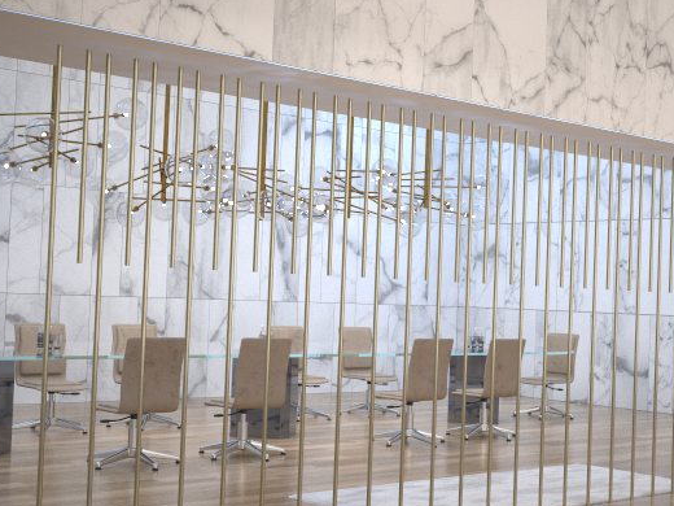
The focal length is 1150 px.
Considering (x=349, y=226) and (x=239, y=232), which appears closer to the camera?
(x=239, y=232)

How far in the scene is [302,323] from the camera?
15.7 m

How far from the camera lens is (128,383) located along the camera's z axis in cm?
876

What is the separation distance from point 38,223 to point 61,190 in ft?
1.59

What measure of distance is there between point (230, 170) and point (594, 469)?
4124mm

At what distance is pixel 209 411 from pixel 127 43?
26.5ft

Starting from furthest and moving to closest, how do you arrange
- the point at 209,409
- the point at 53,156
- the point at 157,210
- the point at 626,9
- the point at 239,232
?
the point at 239,232 > the point at 209,409 > the point at 157,210 > the point at 626,9 > the point at 53,156

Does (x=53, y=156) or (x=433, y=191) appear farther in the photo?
(x=433, y=191)

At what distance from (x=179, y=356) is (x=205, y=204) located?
2438mm

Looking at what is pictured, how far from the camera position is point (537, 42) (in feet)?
22.7

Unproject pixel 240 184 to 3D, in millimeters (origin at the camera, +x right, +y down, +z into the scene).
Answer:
(-955, -679, 11605)

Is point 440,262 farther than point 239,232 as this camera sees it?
No

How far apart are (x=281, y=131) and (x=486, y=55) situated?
904 cm

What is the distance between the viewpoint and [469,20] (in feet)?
21.6

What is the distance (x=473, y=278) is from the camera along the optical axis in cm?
1726

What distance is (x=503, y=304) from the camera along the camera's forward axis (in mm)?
16744

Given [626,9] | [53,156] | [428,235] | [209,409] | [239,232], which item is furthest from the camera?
[239,232]

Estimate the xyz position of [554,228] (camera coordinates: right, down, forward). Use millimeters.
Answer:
(3065, -340, 16050)

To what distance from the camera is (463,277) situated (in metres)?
17.5

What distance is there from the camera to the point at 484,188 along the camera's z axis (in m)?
12.4

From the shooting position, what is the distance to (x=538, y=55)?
273 inches

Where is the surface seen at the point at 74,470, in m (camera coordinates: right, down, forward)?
(-1.93, 1.61, 8.68)

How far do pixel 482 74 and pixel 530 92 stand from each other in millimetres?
417
